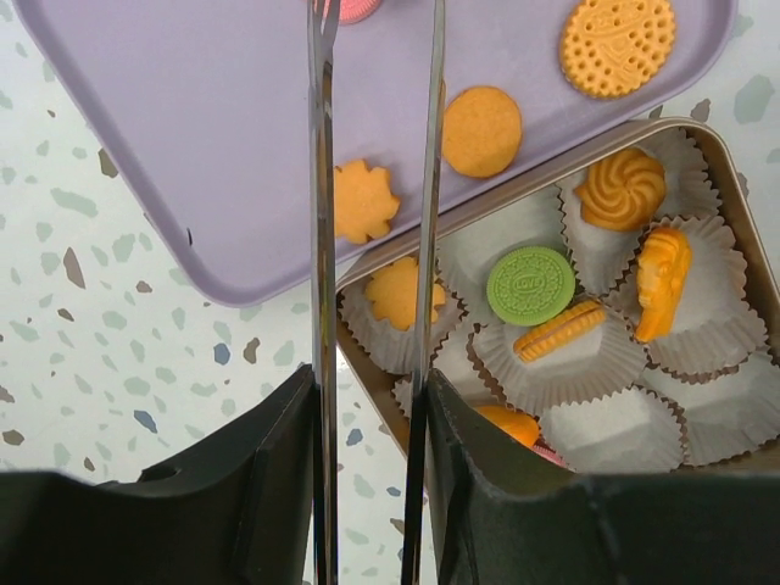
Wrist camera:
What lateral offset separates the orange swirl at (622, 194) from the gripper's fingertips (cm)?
11.8 cm right or so.
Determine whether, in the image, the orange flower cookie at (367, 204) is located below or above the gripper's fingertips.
The orange flower cookie at (367, 204) appears above the gripper's fingertips in the image.
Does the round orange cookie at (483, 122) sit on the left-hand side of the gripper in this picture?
No
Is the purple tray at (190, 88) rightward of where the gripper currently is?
No
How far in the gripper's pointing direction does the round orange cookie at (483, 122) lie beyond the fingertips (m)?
0.138 m or so.
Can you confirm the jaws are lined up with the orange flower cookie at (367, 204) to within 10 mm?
No
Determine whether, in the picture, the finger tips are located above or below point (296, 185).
In the picture, the finger tips are below point (296, 185).
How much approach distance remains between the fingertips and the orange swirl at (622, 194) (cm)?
That'd be 10.8 cm.
